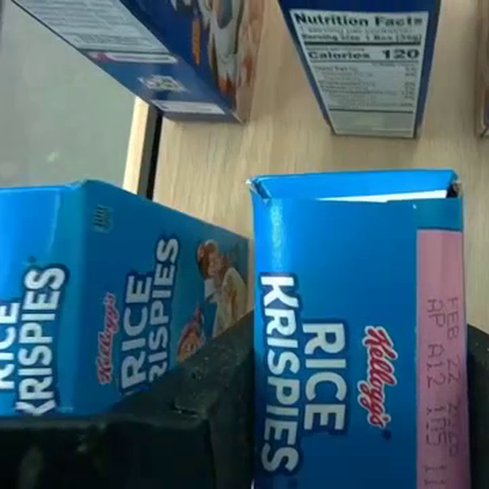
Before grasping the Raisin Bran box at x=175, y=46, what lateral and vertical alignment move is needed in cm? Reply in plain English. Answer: To face the Raisin Bran box at x=175, y=46 head-on, the hand should translate 5.5 centimeters to the left and 6.9 centimeters up.
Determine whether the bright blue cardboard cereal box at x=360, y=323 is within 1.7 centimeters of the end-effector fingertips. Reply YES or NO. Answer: NO
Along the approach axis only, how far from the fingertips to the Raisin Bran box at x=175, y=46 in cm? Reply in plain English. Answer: The fingertips would draw even with the Raisin Bran box at x=175, y=46 after a forward move of 6.6 centimeters.
